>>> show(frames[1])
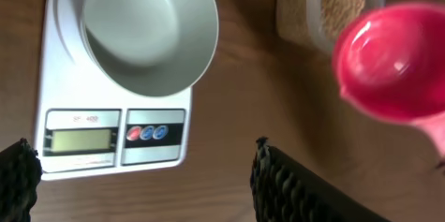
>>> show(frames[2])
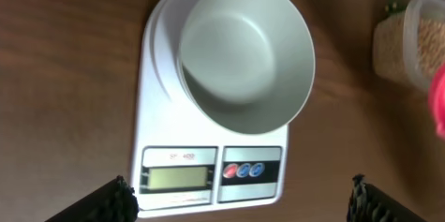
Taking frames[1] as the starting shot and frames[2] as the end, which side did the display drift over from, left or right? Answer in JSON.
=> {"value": "left"}
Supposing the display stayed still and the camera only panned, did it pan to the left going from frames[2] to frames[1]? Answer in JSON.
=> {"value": "no"}
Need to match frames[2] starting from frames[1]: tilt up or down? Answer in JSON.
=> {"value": "up"}
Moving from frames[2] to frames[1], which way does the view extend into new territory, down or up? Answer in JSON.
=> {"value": "down"}
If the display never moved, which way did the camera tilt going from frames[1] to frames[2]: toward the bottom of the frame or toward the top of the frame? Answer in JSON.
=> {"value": "toward the top of the frame"}
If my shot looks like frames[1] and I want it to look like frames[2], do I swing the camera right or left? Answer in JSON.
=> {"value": "left"}
